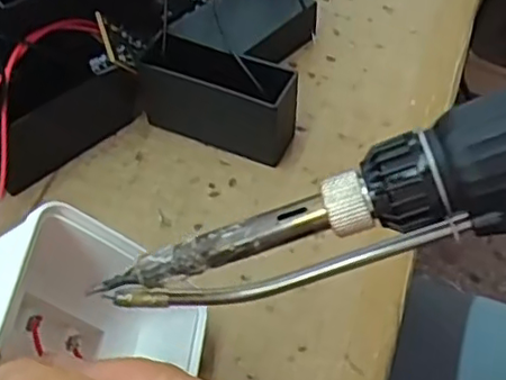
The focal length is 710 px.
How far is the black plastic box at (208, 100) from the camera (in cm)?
23.1
